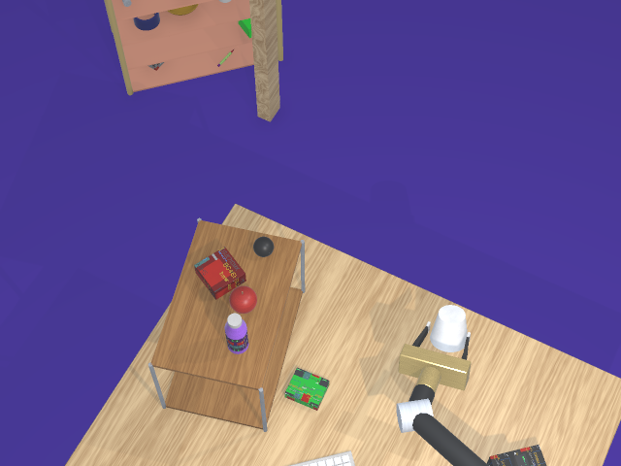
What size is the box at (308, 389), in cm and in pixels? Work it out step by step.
Actual span ≈ 8.6 cm
Endpoints: (290, 382), (323, 395)
Span in pixels = √((323 − 290)² + (395 − 382)²) = 35 px
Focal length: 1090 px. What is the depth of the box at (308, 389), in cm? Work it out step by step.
Distance = focal length × actual span / span in pixels = 1090 × 8.6 / 35 = 267.8 cm
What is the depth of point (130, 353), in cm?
355.4
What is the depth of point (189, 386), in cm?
260.8
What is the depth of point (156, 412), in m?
2.59
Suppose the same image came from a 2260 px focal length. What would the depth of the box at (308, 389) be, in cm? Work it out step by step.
Distance = focal length × actual span / span in pixels = 2260 × 8.6 / 35 = 555.3 cm
